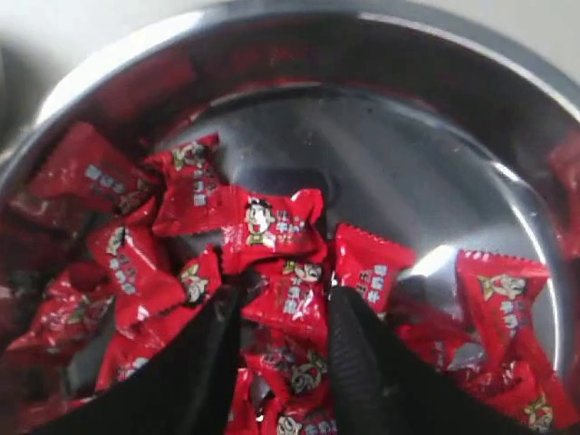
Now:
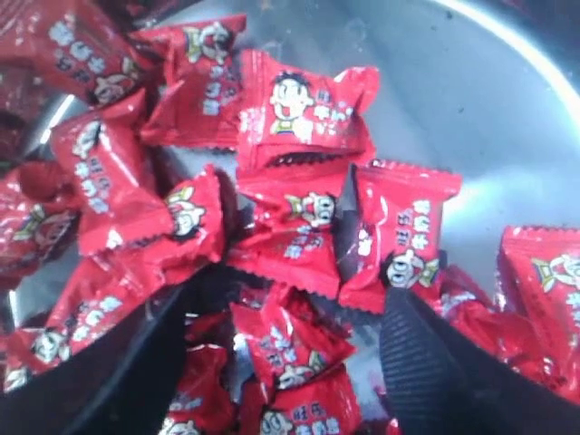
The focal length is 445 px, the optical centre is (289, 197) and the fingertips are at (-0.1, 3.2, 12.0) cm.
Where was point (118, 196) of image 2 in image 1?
[142, 279]
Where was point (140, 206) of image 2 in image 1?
[160, 284]
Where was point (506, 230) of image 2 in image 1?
[459, 253]
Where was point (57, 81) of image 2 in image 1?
[91, 203]
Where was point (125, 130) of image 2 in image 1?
[143, 229]
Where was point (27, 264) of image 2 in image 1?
[78, 342]
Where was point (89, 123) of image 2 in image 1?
[116, 229]
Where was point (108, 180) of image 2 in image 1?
[134, 269]
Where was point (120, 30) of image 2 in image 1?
[134, 161]
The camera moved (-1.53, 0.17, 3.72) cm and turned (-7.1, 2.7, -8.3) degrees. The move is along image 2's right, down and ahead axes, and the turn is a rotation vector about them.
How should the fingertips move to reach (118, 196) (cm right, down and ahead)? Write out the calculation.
Same point in image 1: (142, 279)
Lens distortion: small
Corrected for the turn = (142, 279) rotated by (7.1, -2.7, 8.3) degrees = (114, 200)
Disparity in x = 114 - 118 = -4 px, too small to triangulate
Depth ≈ 11.6 cm
Right of the camera = (x - centre x) × depth / focal length = (118 - 289) × 11.6 / 445 = -4.5 cm
Down from the camera = (y - centre y) × depth / focal length = (196 - 197) × 11.6 / 445 = 0.0 cm
From the fingertips = (right, down, depth) - fingertips = (-4.5, 0.0, 11.6) - (-0.1, 3.2, 12.0) = (-4.4, -3.2, -0.4) cm
Would the fingertips close on that exact spot? no
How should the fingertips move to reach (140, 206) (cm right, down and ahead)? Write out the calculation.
Same point in image 1: (160, 284)
Lens distortion: small
Corrected for the turn = (160, 284) rotated by (7.1, -2.7, 8.3) degrees = (132, 208)
Disparity in x = 132 - 140 = -8 px, too small to triangulate
Depth ≈ 11.8 cm
Right of the camera = (x - centre x) × depth / focal length = (140 - 289) × 11.8 / 445 = -4.0 cm
Down from the camera = (y - centre y) × depth / focal length = (206 - 197) × 11.8 / 445 = 0.2 cm
From the fingertips = (right, down, depth) - fingertips = (-4.0, 0.2, 11.8) - (-0.1, 3.2, 12.0) = (-3.9, -3.0, -0.2) cm
Would the fingertips close on that exact spot? no
